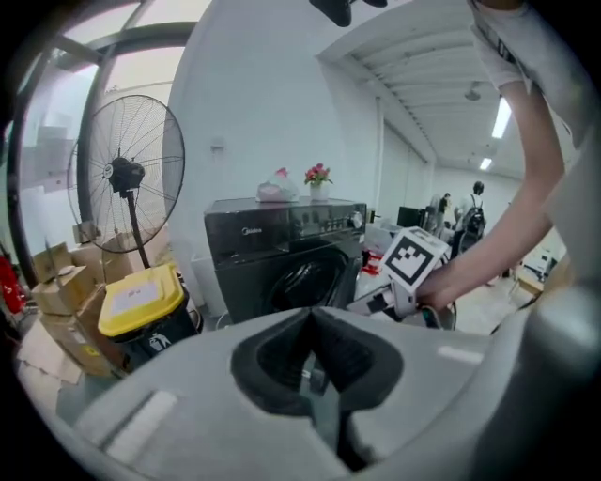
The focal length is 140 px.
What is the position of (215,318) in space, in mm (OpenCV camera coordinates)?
(-694, 622, 916)

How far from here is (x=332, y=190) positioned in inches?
54.84

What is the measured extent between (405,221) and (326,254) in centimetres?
242.9

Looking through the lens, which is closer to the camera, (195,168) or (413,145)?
(195,168)

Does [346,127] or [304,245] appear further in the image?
[346,127]

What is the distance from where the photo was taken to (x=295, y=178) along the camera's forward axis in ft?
3.699

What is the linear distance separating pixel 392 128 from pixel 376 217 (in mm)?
1862

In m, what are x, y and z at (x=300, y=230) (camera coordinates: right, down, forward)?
(-0.009, -0.023, 0.398)

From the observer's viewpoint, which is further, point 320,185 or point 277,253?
point 320,185

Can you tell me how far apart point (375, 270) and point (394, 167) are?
2613mm

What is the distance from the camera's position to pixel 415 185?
325.2cm

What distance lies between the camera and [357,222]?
0.514 metres

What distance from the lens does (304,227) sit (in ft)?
1.319

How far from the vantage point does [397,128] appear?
201.3 cm

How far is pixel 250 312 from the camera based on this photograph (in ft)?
1.292

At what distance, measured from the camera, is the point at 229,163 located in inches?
32.72

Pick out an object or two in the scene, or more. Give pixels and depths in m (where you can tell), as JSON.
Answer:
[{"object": "fan", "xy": [127, 173]}, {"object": "machine", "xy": [282, 254], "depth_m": 0.388}]

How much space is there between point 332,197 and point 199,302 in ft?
5.064
